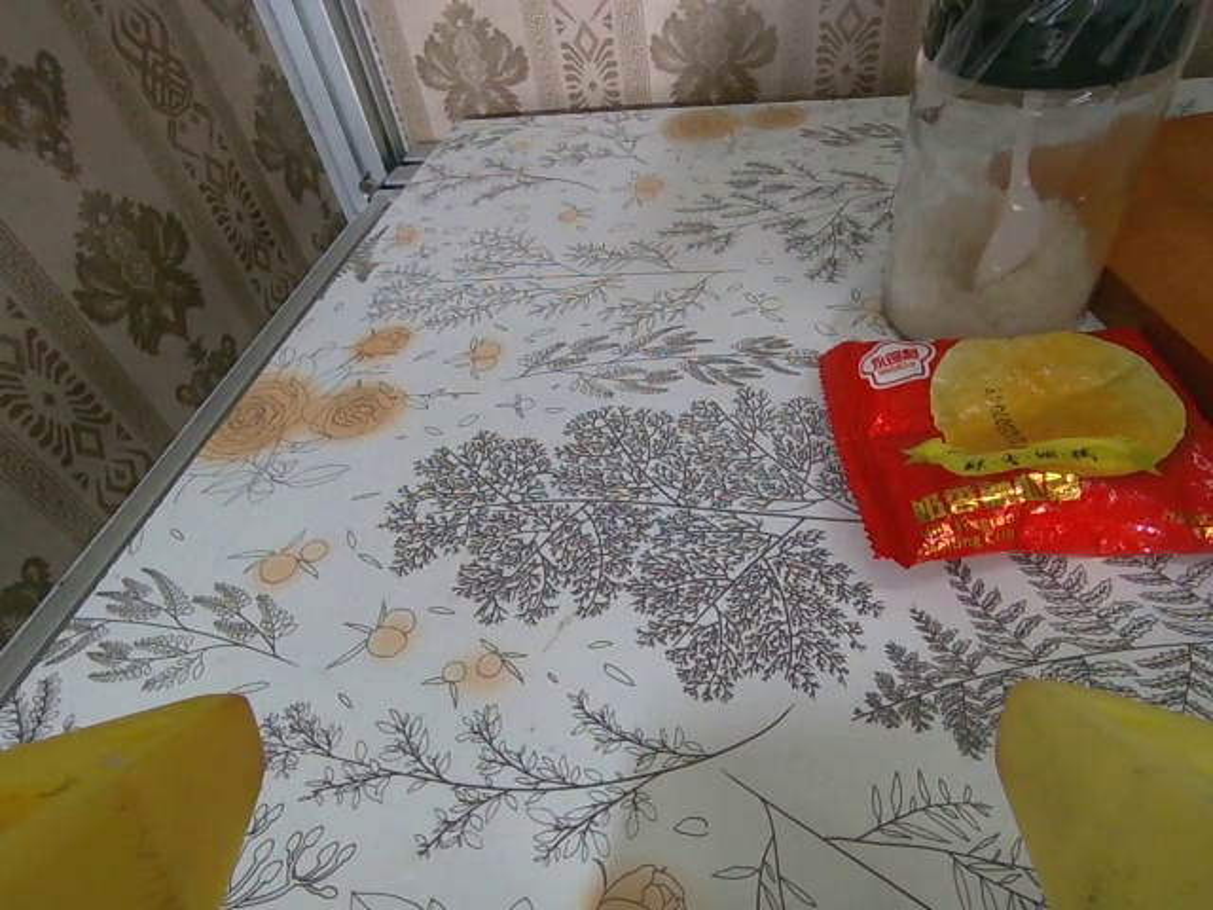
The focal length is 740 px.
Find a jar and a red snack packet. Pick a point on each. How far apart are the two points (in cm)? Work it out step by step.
Jar: at (1005, 160), depth ≈ 19.4 cm
Red snack packet: at (1024, 446), depth ≈ 18.9 cm
Difference across the image ≈ 7.6 cm
Depth difference = 19.4 - 18.9 = 0.5 cm
Distance = √(difference across the image² + depth difference²) = √(7.6² + 0.5²) = 7.6 cm
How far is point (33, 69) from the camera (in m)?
0.279
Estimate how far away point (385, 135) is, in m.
0.445
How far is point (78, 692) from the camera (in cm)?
19.9
